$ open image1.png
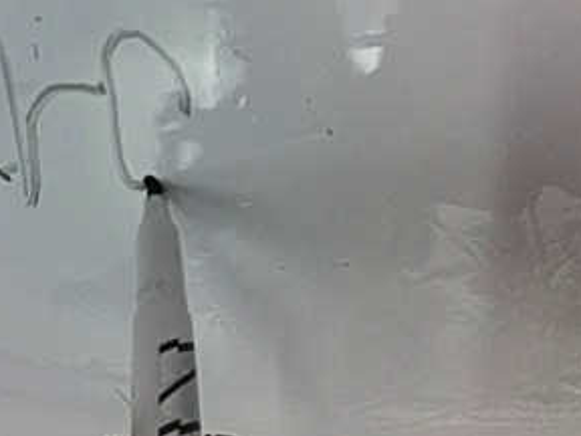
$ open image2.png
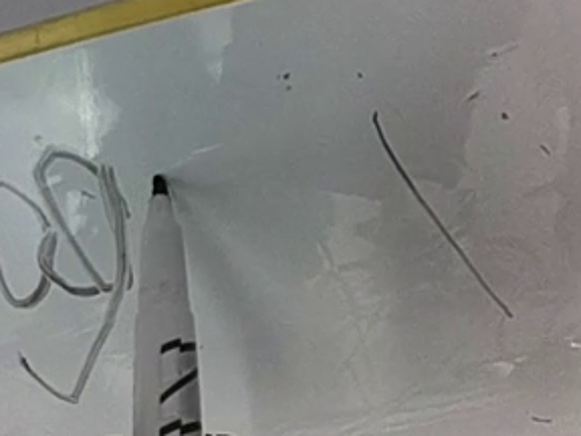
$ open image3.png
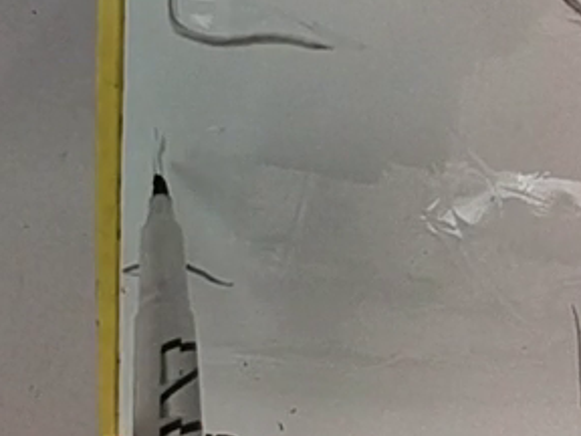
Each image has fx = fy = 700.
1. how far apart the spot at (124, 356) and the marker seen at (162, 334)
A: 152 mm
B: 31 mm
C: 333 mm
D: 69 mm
D
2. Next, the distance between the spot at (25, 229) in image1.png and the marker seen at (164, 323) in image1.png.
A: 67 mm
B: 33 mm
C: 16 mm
A
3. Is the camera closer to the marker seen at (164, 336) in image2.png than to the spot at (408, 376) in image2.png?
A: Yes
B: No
A
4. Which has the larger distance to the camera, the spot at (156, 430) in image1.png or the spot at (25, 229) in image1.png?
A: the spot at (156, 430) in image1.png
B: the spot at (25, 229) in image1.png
B
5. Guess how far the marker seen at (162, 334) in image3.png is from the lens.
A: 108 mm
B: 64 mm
A
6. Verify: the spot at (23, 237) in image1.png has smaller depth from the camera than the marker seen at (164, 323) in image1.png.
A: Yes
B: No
B
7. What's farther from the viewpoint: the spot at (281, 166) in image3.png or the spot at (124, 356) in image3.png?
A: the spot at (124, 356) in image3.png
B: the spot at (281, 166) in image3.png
A
